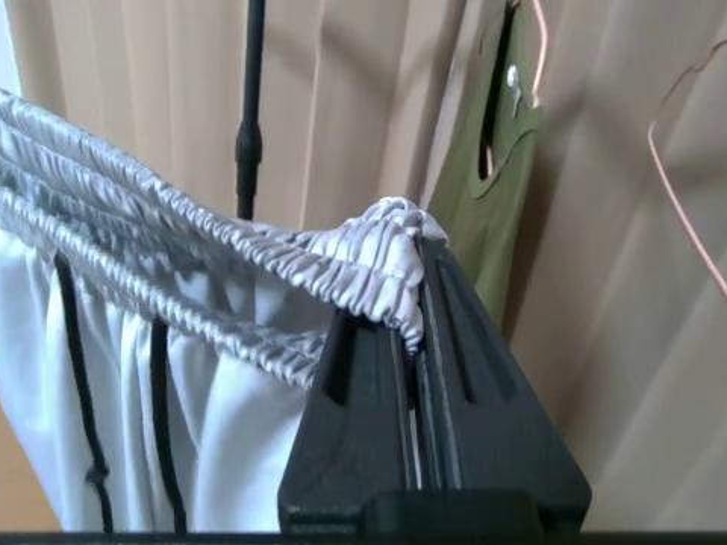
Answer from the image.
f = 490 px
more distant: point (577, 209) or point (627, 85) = point (577, 209)
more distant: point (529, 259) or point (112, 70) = point (112, 70)
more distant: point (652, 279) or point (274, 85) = point (274, 85)
